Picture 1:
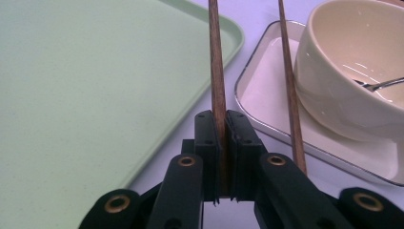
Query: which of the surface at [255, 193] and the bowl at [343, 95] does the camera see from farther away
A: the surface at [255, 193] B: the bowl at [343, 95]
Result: B: the bowl at [343, 95]
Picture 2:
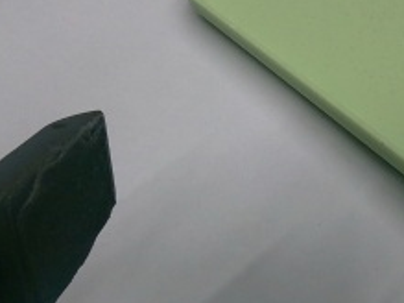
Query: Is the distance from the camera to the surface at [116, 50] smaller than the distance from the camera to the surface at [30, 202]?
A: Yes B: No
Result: B: No
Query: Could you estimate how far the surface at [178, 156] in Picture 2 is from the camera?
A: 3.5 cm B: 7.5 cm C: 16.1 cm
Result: C: 16.1 cm
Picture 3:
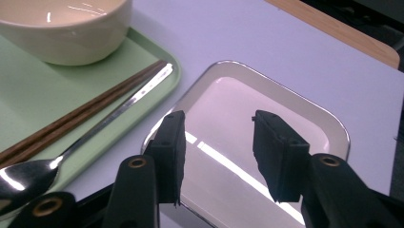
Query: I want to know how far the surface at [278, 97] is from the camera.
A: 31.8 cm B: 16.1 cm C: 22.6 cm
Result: C: 22.6 cm
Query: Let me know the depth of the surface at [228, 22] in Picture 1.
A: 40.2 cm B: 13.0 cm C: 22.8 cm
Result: C: 22.8 cm
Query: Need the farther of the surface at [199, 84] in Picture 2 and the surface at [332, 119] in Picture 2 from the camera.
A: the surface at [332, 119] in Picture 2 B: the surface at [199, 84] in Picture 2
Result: B: the surface at [199, 84] in Picture 2
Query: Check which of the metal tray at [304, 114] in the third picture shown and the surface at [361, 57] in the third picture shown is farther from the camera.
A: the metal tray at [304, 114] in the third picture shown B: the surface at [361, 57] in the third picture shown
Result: B: the surface at [361, 57] in the third picture shown
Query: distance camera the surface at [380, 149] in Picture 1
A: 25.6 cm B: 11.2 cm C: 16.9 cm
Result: C: 16.9 cm
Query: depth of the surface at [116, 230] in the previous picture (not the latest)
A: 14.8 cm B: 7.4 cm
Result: A: 14.8 cm
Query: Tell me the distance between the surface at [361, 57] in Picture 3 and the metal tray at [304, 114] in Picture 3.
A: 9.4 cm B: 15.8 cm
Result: B: 15.8 cm
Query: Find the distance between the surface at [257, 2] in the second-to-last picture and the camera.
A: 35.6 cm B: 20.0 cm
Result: B: 20.0 cm
